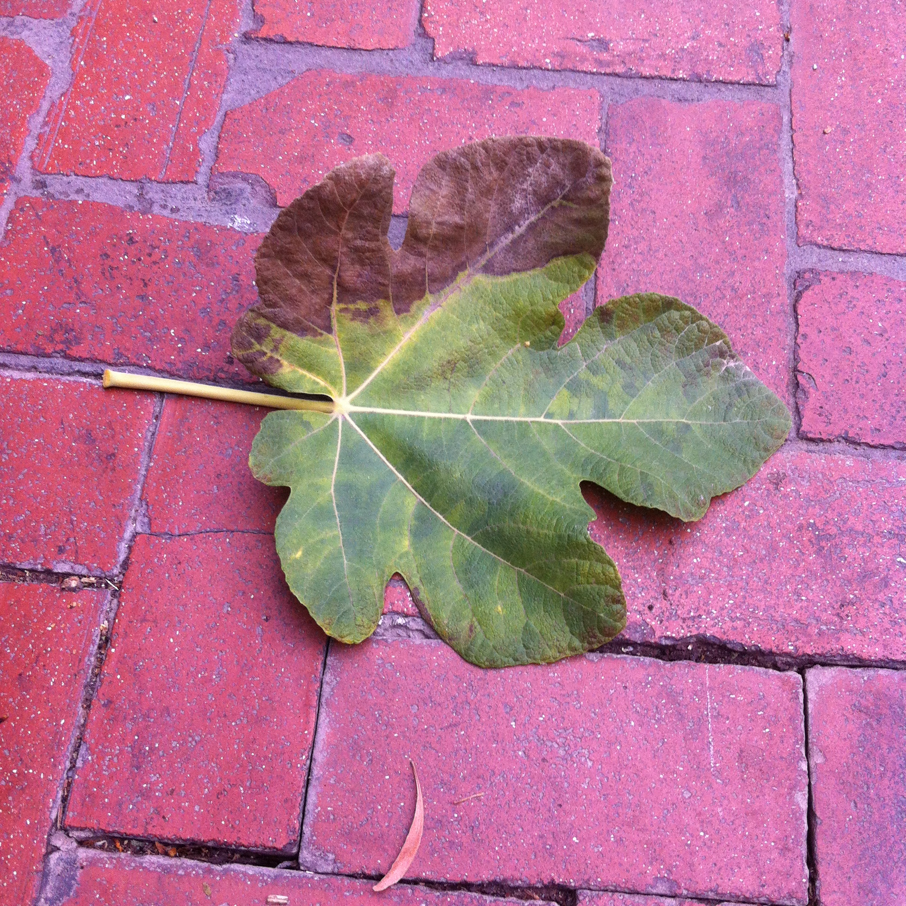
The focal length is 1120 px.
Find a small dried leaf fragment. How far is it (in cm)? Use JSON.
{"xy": [408, 843], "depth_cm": 48.5}
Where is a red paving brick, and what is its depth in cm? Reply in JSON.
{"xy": [385, 124], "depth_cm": 55.0}
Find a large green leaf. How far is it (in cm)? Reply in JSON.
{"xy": [482, 400], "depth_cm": 48.5}
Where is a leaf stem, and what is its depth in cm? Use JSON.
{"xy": [213, 391], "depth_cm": 50.2}
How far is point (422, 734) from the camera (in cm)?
49.7
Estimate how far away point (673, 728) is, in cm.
49.9
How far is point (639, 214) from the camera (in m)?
0.544
